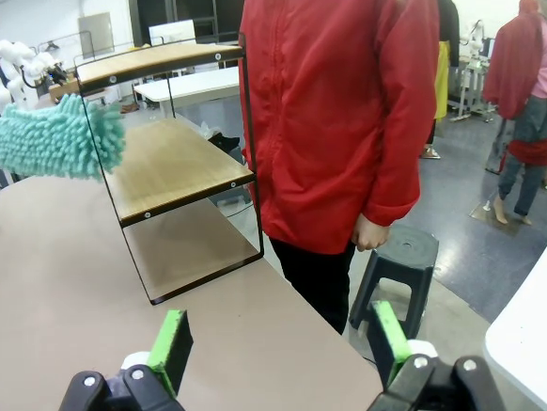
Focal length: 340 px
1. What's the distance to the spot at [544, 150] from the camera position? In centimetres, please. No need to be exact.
It's 158 cm away.
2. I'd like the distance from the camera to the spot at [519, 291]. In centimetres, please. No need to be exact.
Looks like 46 cm.
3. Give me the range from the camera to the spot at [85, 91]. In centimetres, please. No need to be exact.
I'd estimate 31 cm.
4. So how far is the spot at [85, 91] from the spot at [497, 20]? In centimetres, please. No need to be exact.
approx 500 cm
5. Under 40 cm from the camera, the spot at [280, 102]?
no
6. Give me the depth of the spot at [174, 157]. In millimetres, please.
Around 571 mm.
